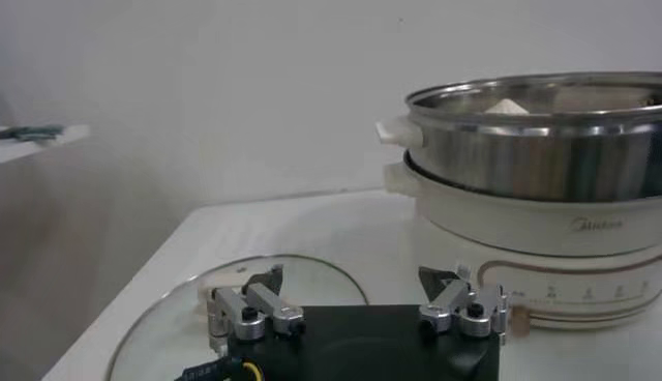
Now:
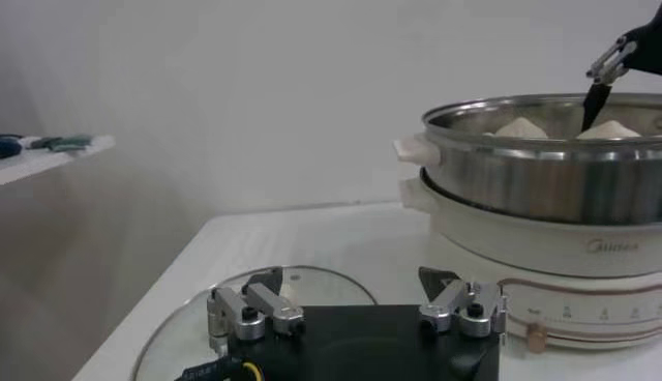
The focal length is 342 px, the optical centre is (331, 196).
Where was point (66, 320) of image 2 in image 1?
[48, 317]
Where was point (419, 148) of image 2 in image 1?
[401, 129]
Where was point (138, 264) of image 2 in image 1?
[120, 258]
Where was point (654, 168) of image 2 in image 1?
[639, 142]
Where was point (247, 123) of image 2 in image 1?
[229, 110]
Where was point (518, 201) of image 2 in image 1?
[502, 180]
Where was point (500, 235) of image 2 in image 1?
[484, 216]
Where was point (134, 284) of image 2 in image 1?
[118, 278]
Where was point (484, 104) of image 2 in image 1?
[468, 86]
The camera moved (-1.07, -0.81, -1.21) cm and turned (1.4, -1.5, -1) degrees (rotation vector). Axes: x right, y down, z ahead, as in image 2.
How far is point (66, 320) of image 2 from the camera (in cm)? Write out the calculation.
Same point in image 1: (48, 317)
Lens distortion: small
Corrected for the turn = (48, 317) rotated by (-1.4, 1.5, 1) degrees = (58, 319)
Parallax in x = 58 − 66 = -8 px, too small to triangulate
Depth ≈ 91.2 cm
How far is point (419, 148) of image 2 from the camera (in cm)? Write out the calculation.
Same point in image 1: (401, 129)
Lens distortion: small
Corrected for the turn = (401, 129) rotated by (-1.4, 1.5, 1) degrees = (411, 139)
Parallax in y = 139 − 148 = -9 px, too small to triangulate
Depth ≈ 38.2 cm
